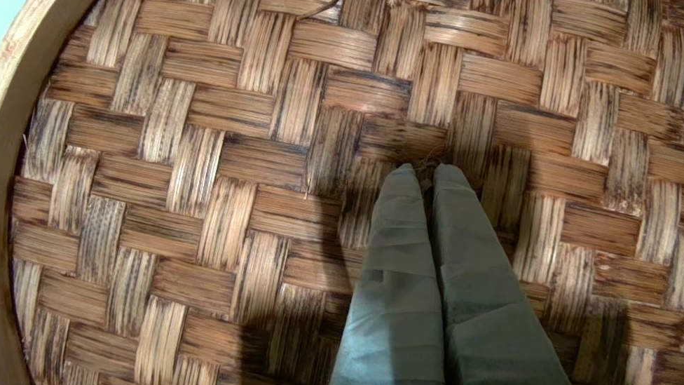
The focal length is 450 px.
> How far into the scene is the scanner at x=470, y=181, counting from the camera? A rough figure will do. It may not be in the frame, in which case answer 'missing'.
missing
> bamboo steamer lid visible? True or false?
True.
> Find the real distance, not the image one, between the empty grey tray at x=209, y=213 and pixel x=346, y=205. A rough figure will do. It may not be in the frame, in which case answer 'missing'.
missing
